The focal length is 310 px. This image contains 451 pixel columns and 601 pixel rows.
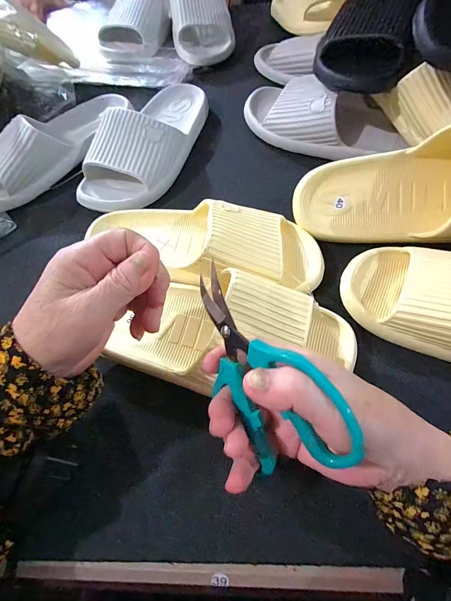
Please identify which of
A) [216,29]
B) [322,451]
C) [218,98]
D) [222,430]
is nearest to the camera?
[322,451]

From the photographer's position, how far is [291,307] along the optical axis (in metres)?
0.260

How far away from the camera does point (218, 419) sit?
0.199m

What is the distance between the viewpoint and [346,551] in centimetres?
22.1

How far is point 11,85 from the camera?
47.0 cm

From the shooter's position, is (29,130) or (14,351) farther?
(29,130)

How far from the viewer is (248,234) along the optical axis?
29.3 cm

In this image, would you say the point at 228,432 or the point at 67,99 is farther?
the point at 67,99

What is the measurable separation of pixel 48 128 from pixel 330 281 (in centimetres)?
44.6

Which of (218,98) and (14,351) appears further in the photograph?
(218,98)

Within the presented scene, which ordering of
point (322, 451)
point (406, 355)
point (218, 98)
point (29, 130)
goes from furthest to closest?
1. point (218, 98)
2. point (29, 130)
3. point (406, 355)
4. point (322, 451)

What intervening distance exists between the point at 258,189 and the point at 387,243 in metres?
0.183

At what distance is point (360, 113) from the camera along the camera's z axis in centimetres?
42.6

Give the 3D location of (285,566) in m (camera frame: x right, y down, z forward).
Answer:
(0.043, 0.191, 0.220)

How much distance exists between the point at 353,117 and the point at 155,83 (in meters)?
0.325

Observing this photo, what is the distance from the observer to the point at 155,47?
21.87 inches

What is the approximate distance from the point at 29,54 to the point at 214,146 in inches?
11.60

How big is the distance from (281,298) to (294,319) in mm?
21

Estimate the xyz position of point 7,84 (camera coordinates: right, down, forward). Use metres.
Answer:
(-0.329, -0.325, 0.464)

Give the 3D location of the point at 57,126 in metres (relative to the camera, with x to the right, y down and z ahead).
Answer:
(-0.247, -0.256, 0.452)

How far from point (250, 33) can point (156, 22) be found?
180mm

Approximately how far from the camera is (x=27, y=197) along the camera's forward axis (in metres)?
0.403

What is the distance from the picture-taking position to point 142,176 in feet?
1.239
